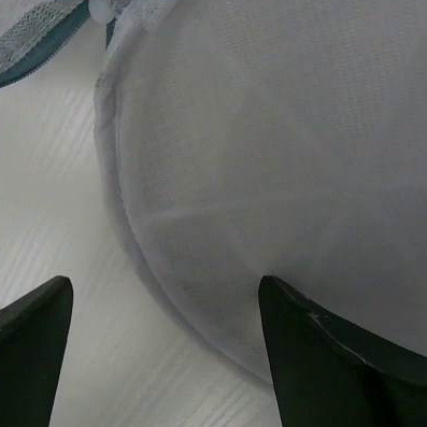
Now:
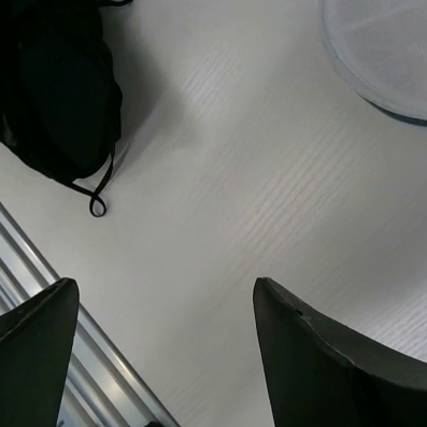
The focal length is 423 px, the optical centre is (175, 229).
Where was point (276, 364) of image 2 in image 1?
on the gripper
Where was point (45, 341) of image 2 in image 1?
on the gripper
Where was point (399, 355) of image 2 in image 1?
on the gripper
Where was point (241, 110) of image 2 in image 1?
hidden
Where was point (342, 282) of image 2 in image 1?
out of view
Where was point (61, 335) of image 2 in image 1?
on the gripper
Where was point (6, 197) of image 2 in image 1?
out of view
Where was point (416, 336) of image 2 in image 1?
out of view
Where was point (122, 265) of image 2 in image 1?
out of view
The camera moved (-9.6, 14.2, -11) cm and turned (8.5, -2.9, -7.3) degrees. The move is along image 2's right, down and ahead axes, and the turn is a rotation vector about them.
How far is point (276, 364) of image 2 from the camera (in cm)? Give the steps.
In image 1: it moves with the camera, so can't triangulate
Depth by eye ~ 11.7 cm
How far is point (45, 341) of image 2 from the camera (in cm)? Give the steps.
In image 1: it moves with the camera, so can't triangulate
Depth by eye ~ 11.0 cm
